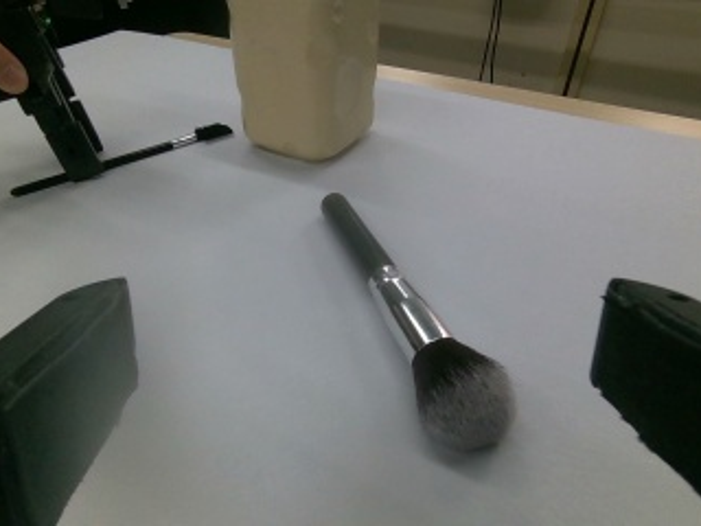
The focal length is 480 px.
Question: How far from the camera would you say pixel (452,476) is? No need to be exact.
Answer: 16 cm

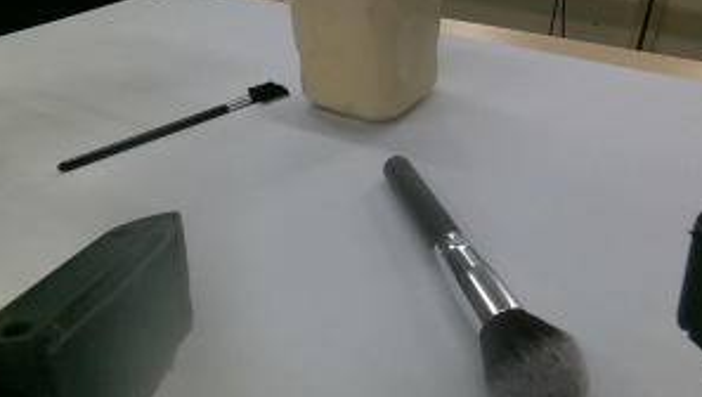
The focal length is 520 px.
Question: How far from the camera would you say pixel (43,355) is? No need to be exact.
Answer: 6 cm

